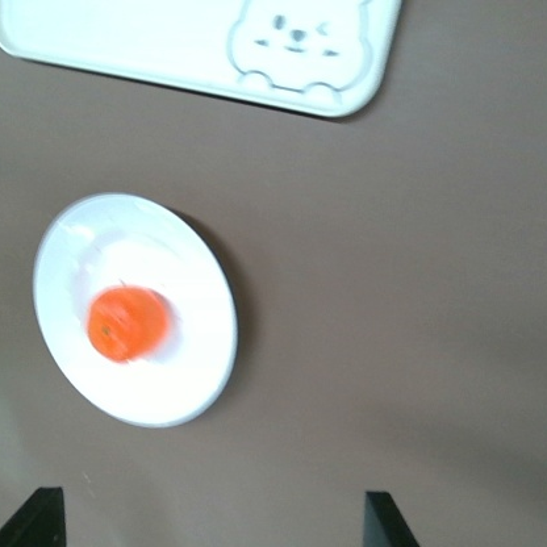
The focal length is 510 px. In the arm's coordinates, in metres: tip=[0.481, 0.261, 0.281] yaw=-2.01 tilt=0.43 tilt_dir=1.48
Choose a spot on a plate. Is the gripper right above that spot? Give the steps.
Plate: pixel (115, 239)
Going straight down, the gripper lands at: (374, 305)
Offset right in the picture ≈ -0.246 m
Offset up in the picture ≈ 0.047 m
Picture right, in the arm's axes = (cos(yaw), sin(yaw)) = (cos(-2.01), sin(-2.01)) = (-0.425, -0.905)
Picture up, in the arm's axes = (-sin(yaw), cos(yaw)) = (0.905, -0.425)
Move = offset right × picture right + offset up × picture up = -0.246 × (-0.425, -0.905) + 0.047 × (0.905, -0.425) = (0.147, 0.203) m
New position = tip + move = (0.481, 0.261) + (0.147, 0.203) = (0.628, 0.464) m
Length of the move = √(0.147² + 0.203²) = 0.251 m
Lined up (within 0.02 m)? 0.251 ≥ 0.02, so no
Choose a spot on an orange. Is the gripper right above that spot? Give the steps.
Orange: pixel (126, 316)
Going straight down, the gripper lands at: (374, 305)
Offset right in the picture ≈ -0.206 m
Offset up in the picture ≈ -0.014 m
Picture right, in the arm's axes = (cos(yaw), sin(yaw)) = (cos(-2.01), sin(-2.01)) = (-0.425, -0.905)
Picture up, in the arm's axes = (-sin(yaw), cos(yaw)) = (0.905, -0.425)
Move = offset right × picture right + offset up × picture up = -0.206 × (-0.425, -0.905) + (-0.014) × (0.905, -0.425) = (0.075, 0.192) m
New position = tip + move = (0.481, 0.261) + (0.075, 0.192) = (0.556, 0.453) m
Length of the move = √(0.075² + 0.192²) = 0.206 m
Lined up (within 0.02 m)? 0.206 ≥ 0.02, so no
